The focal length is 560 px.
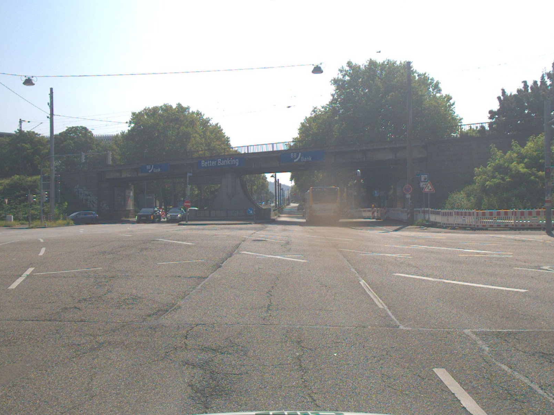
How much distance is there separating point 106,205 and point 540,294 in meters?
67.9

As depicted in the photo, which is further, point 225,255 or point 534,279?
point 225,255

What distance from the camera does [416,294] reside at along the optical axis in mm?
9501

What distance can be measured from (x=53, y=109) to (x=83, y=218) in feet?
39.6

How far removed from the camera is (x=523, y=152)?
124 ft

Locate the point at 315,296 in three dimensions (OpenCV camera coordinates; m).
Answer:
(0.63, 1.41, 9.26)

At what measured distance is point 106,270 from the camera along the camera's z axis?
12.3 m

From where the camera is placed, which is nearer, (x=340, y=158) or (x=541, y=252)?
(x=541, y=252)

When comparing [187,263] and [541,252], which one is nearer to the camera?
[187,263]

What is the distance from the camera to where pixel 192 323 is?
24.2ft

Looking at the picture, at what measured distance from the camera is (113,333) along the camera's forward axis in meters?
6.67

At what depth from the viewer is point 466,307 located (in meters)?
8.39

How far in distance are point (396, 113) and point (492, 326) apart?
75375 mm

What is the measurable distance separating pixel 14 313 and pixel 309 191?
39514 mm

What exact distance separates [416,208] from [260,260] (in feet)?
98.6

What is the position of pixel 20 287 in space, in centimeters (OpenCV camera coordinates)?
(-464, 138, 1006)

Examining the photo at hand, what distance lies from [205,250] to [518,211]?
2094 cm

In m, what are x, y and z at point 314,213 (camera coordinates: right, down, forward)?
(3.12, 0.46, 46.22)

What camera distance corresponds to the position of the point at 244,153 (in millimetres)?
58647

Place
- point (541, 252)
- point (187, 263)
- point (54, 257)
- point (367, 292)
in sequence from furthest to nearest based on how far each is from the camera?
point (541, 252) > point (54, 257) > point (187, 263) > point (367, 292)

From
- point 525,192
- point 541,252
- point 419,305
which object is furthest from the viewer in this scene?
point 525,192

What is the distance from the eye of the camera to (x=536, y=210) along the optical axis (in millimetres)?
30547

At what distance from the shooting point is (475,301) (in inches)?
349
